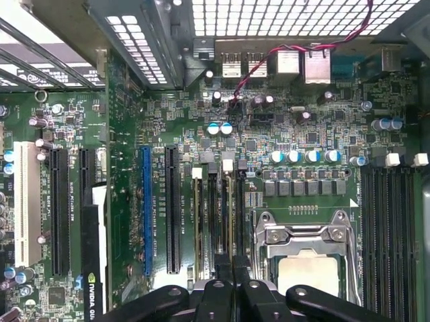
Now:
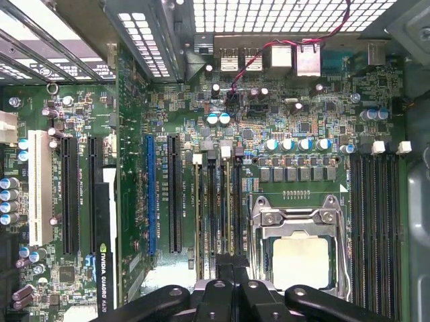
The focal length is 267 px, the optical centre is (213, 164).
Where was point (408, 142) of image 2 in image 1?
[425, 154]
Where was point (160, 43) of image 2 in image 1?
[156, 48]
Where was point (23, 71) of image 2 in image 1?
[8, 78]
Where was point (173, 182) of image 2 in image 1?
[170, 197]
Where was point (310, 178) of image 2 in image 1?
[318, 192]
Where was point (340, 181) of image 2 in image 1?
[350, 195]
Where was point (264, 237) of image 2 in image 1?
[269, 256]
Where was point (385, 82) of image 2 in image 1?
[399, 89]
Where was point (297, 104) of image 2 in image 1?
[304, 113]
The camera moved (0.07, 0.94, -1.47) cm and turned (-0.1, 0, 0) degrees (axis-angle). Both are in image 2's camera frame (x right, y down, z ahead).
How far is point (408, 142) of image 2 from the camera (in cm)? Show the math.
Match in image 1: (425, 154)
Lens distortion: small
With the camera's turn undone = (425, 154) rotated by (0.1, 0, 0) degrees = (425, 154)
Shift in x = 425 - 408 = 17 px
Pixels from centre = 425 - 213 = 212 px
Depth = (focal length * move right - pixels from centre * move ahead) / shift = (267 * 0.07 - 212 * (-1.47)) / 17 = (18.69 - (-311.64)) / 17 = 330.33 / 17 = 19.4 cm
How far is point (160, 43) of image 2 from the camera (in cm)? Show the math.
Match in image 1: (156, 48)
Lens distortion: small
With the camera's turn undone = (156, 48) rotated by (0.1, 0, 0) degrees = (156, 47)
Shift in x = 156 - 160 = -4 px, too small to triangulate
Depth: about 14.3 cm
